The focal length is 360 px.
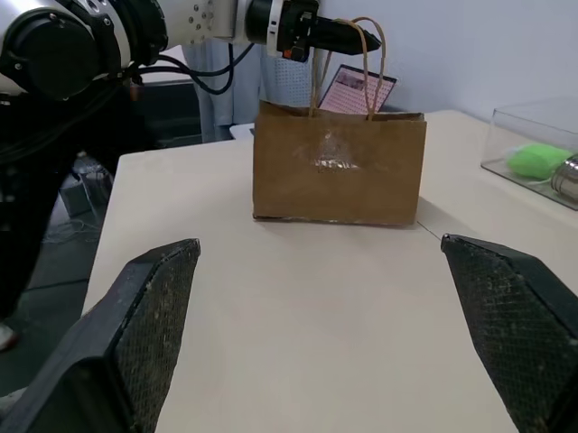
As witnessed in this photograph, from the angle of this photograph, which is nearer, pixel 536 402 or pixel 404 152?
pixel 536 402

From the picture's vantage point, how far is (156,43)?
1.028ft

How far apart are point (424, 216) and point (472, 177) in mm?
152

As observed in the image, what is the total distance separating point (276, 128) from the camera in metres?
0.407

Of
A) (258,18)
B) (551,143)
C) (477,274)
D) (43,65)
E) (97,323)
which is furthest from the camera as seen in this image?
(551,143)

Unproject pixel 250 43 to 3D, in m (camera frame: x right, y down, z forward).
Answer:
(-0.039, -0.201, 0.410)

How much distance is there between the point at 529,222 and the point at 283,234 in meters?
0.301

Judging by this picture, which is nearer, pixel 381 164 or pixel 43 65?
pixel 43 65

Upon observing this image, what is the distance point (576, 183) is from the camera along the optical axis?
0.452 meters

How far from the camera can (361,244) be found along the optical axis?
40.3 cm

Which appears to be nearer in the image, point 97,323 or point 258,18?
point 97,323

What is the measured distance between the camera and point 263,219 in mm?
452

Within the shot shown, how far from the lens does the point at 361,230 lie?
0.427m

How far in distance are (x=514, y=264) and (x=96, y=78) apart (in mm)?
305

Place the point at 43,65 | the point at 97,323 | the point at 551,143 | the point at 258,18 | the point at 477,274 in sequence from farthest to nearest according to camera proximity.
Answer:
the point at 551,143 > the point at 258,18 > the point at 43,65 > the point at 477,274 > the point at 97,323

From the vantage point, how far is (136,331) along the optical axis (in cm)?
6.4

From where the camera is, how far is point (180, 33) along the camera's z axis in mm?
331

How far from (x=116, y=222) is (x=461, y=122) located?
2.251 ft

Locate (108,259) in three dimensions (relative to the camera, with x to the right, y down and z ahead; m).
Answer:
(-0.195, 0.047, 0.395)

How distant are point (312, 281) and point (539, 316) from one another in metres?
0.293

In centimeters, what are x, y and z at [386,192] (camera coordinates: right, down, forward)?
(12.3, -2.9, 42.6)

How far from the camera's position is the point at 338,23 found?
0.346 meters

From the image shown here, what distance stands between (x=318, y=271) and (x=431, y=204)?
0.207 metres
